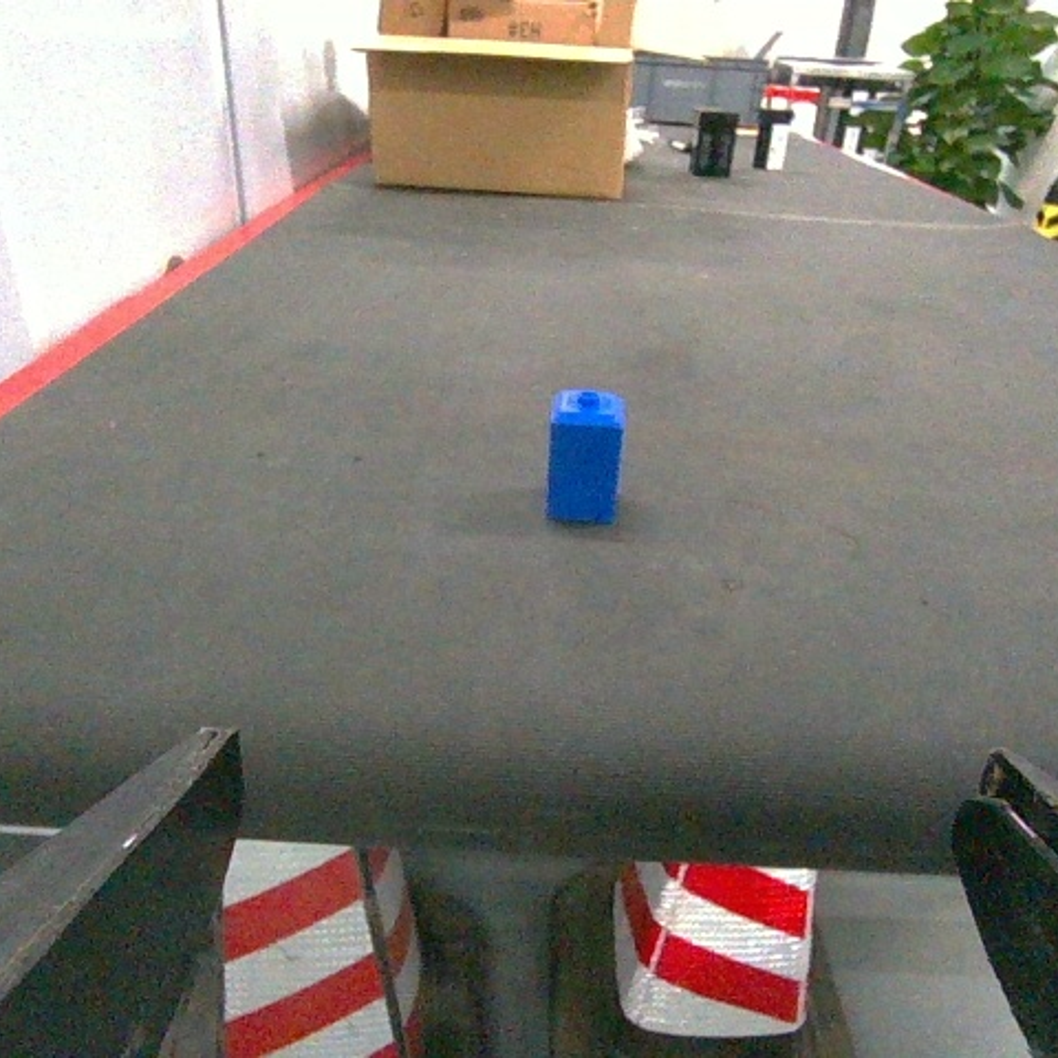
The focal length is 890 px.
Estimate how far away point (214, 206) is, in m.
1.219
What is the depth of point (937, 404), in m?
0.809
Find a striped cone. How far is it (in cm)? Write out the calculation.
Position in the image: (713, 937)
Endpoints: (619, 946), (810, 957)
Size in the image = √((810 - 619)² + (957 - 946)²) = 191 px
Physical size ≈ 22.4 cm
Distance = focal length × physical size / size in the image = 890 × 22.4 / 191 = 104.4 cm
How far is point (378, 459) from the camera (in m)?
0.657
